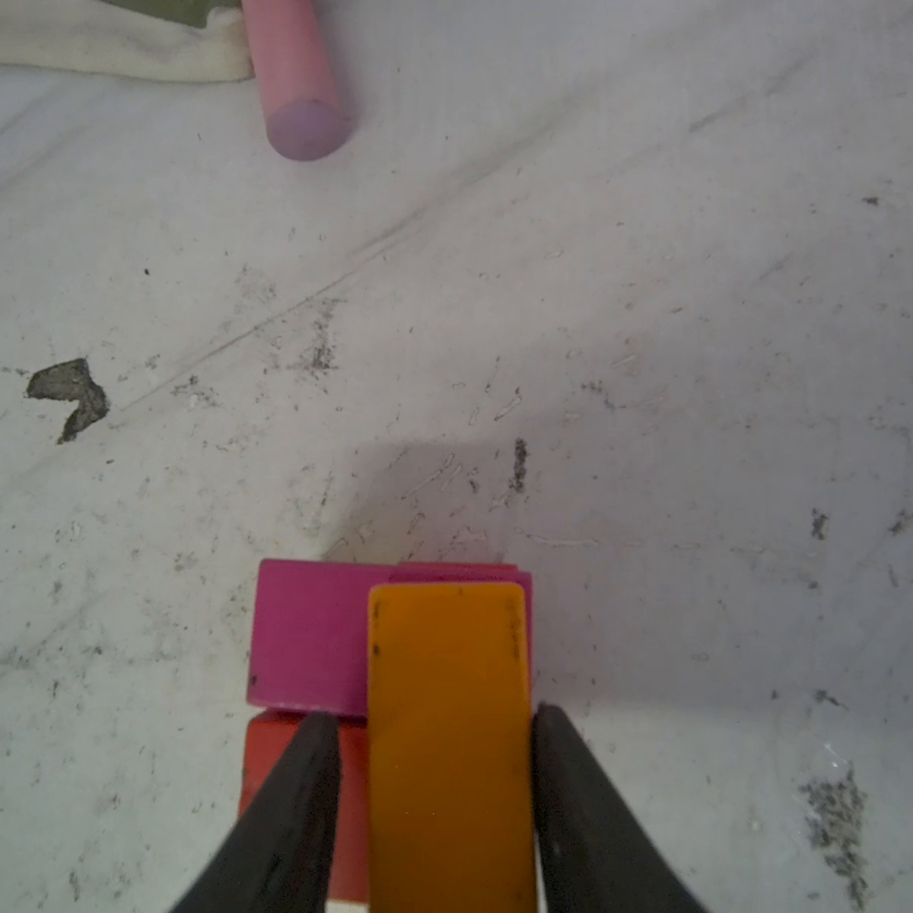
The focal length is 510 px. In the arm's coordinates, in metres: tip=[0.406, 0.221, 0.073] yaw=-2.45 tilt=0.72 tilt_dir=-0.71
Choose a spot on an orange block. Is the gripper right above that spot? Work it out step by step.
Orange block: pixel (446, 735)
Going straight down, the gripper lands at: (423, 733)
Gap right in the picture ~ 0.005 m
Gap up in the picture ~ 0.001 m
Picture right, in the arm's axes = (cos(yaw), sin(yaw)) = (cos(-2.45), sin(-2.45)) = (-0.770, -0.638)
Picture up, in the arm's axes = (-sin(yaw), cos(yaw)) = (0.638, -0.770)
Move = gap right * picture right + gap up * picture up = 0.005 * (-0.770, -0.638) + 0.001 * (0.638, -0.770) = (-0.003, -0.004) m
Target = tip + move = (0.406, 0.221) + (-0.003, -0.004) = (0.403, 0.217) m
Distance to move = sqrt((-0.003)**2 + (-0.004)**2) = 0.005 m
Lined up (within 0.02 m)? 0.005 < 0.02, so yes
